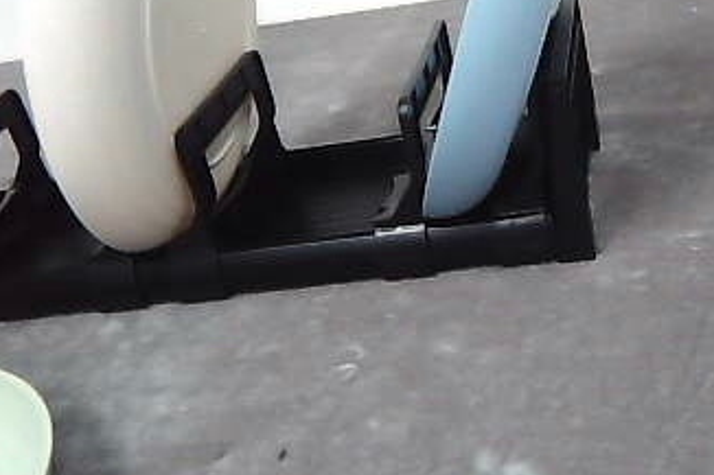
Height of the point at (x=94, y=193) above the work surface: 2.7in
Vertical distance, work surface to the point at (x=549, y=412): 0.0in
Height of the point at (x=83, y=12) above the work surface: 5.4in
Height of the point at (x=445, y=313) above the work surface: 0.0in
